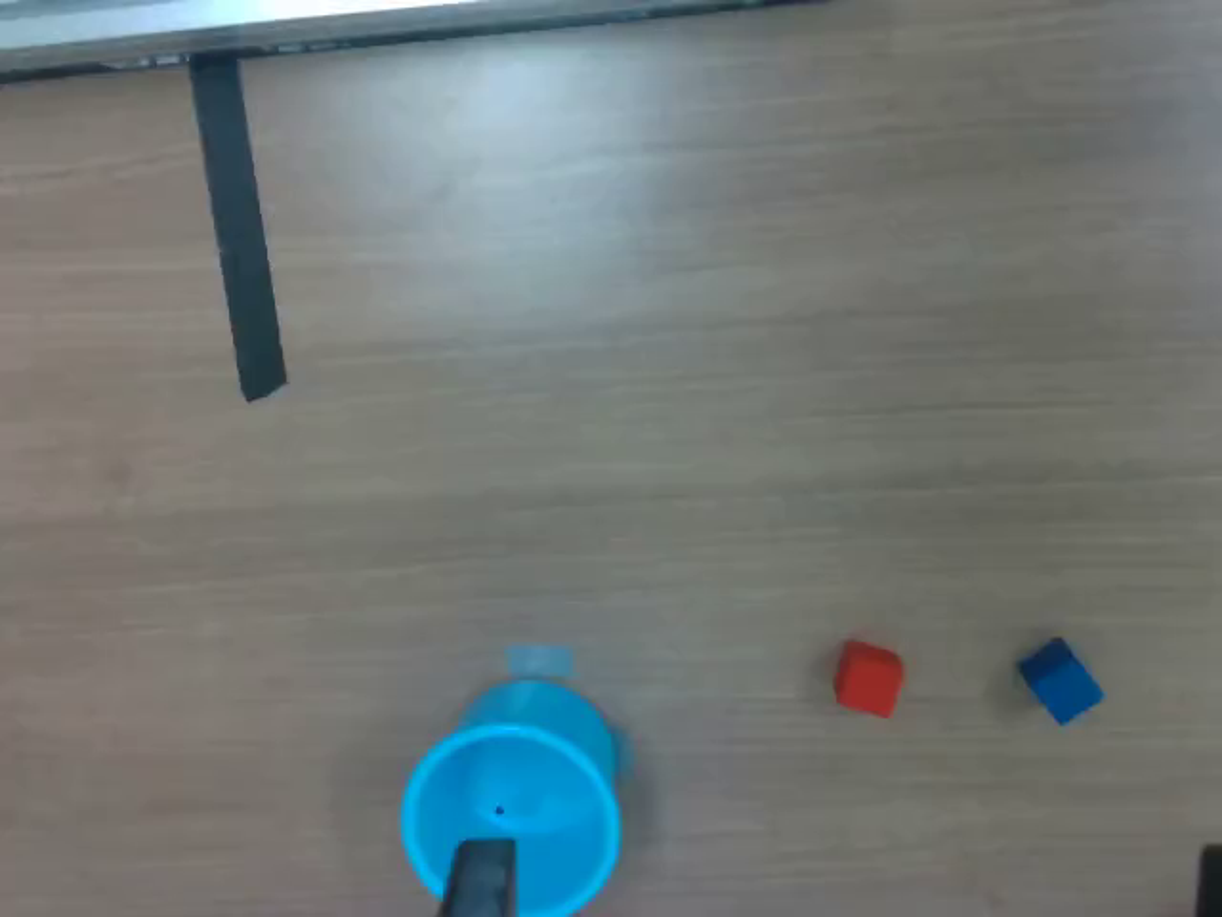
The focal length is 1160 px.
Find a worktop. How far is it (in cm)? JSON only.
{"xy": [764, 381], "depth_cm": 54.9}
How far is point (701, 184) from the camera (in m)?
0.533
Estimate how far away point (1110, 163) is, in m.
0.516
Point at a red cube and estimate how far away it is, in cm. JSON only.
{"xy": [867, 677], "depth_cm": 54.9}
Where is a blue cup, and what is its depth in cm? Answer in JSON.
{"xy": [512, 812], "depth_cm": 60.0}
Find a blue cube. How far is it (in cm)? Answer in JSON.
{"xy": [1062, 681], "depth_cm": 54.1}
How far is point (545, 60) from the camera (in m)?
0.527
